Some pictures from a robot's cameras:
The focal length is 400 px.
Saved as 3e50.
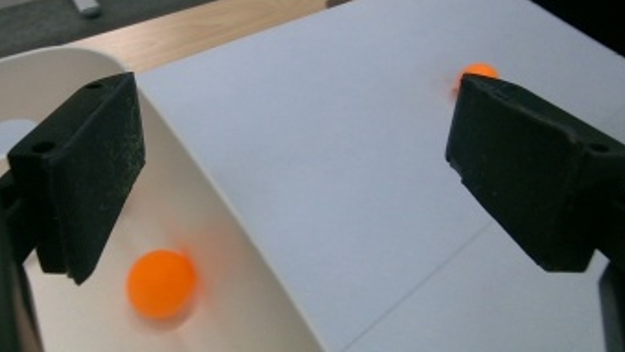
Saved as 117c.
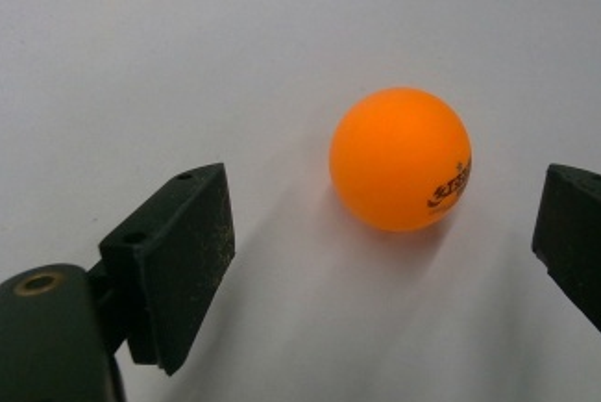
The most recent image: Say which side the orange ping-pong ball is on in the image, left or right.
Right
